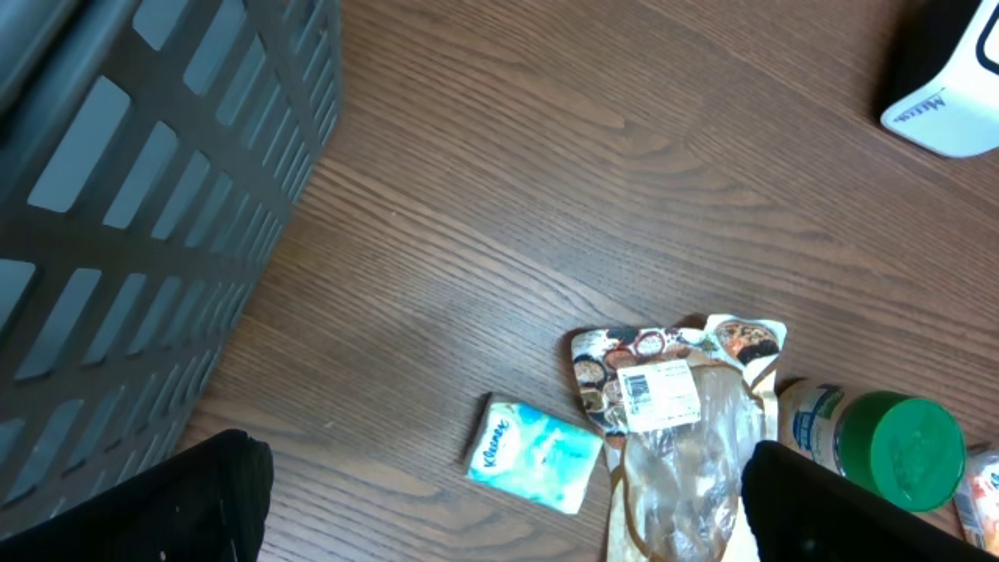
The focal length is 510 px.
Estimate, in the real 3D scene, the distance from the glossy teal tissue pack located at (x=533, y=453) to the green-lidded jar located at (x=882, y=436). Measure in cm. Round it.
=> Around 20 cm.
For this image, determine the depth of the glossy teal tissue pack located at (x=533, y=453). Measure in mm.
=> Around 309 mm.
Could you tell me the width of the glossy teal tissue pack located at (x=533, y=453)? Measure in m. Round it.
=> Around 0.05 m.
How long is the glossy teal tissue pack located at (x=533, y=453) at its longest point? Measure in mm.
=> Around 75 mm.
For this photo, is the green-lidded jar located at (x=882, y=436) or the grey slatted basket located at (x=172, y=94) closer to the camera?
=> The grey slatted basket.
